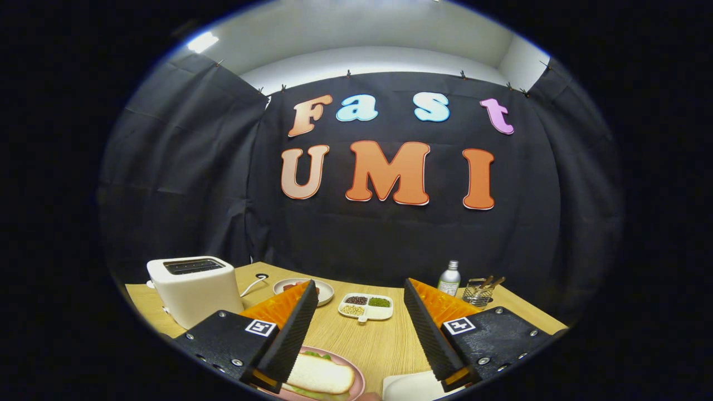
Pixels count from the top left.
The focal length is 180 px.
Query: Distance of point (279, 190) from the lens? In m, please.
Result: Around 0.953 metres
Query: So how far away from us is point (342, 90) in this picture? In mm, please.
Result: Around 929 millimetres
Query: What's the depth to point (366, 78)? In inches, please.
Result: Around 35.6 inches
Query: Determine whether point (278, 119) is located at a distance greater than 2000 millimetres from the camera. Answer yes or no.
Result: No
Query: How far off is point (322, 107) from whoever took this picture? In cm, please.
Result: Around 93.9 centimetres
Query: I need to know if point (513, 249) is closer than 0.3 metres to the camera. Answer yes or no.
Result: No
